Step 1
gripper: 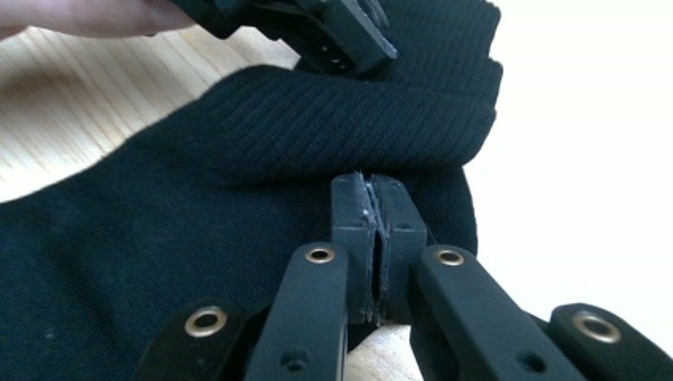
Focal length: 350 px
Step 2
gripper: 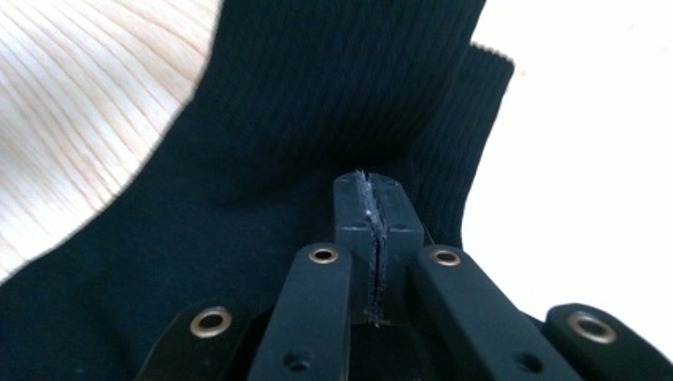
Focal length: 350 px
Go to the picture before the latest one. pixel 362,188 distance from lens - 10 centimetres
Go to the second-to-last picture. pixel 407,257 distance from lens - 8 centimetres
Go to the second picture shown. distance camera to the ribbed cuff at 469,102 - 14 centimetres
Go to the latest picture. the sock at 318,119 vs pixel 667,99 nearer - the sock at 318,119
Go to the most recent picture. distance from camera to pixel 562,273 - 12 centimetres
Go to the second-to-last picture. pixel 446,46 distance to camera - 14 centimetres
